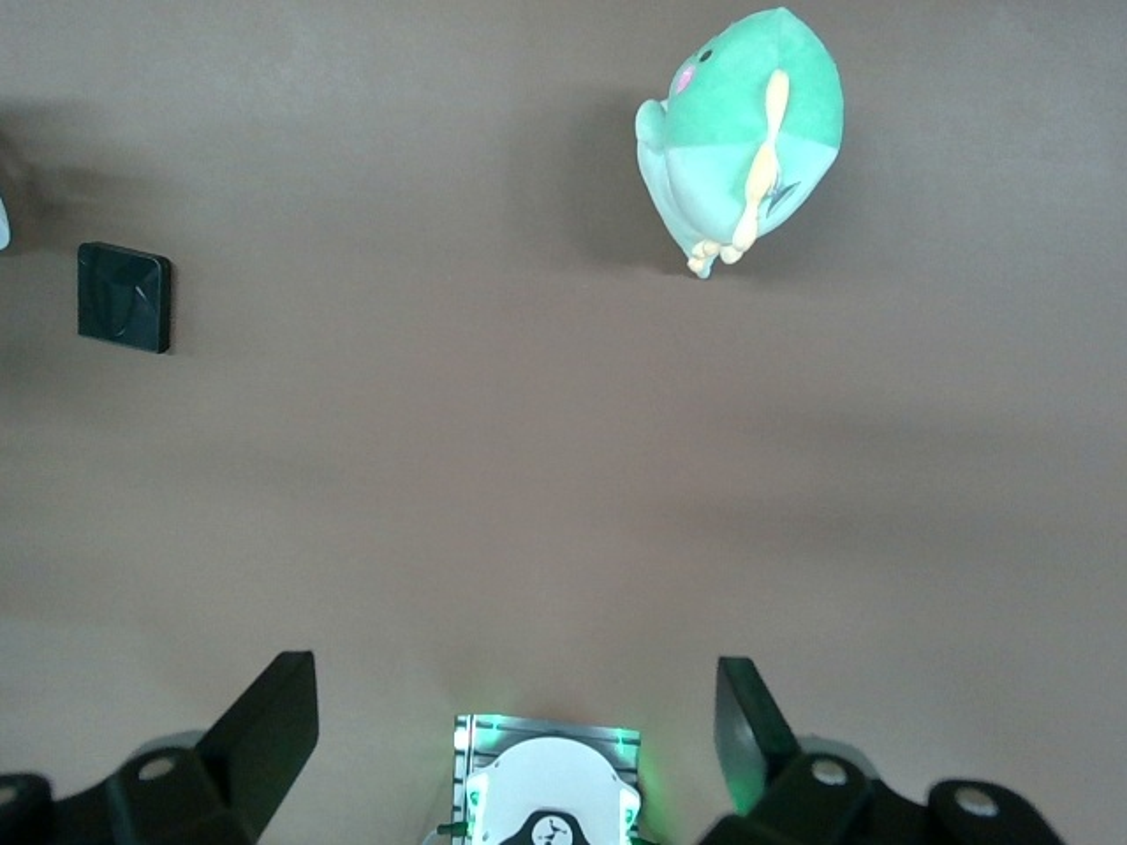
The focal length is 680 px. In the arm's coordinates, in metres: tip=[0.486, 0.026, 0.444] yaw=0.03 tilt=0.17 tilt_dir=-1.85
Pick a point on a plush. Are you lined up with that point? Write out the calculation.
Plush: at (742, 139)
Spot straight below the gripper: (576, 352)
Offset right in the image ≈ 0.098 m
Offset up in the image ≈ 0.150 m
Image right, in the arm's axes = (cos(yaw), sin(yaw)) = (cos(0.03), sin(0.03)) = (1.000, 0.030)
Image up, in the arm's axes = (-sin(yaw), cos(yaw)) = (-0.030, 1.000)
Move = offset right × image right + offset up × image up = 0.098 × (1.000, 0.030) + 0.150 × (-0.030, 1.000) = (0.093, 0.153) m
Goal = tip + move = (0.486, 0.026) + (0.093, 0.153) = (0.579, 0.179) m
Length of the move = √(0.093² + 0.153²) = 0.179 m
Lined up (within 0.02 m)? 0.179 ≥ 0.02, so no
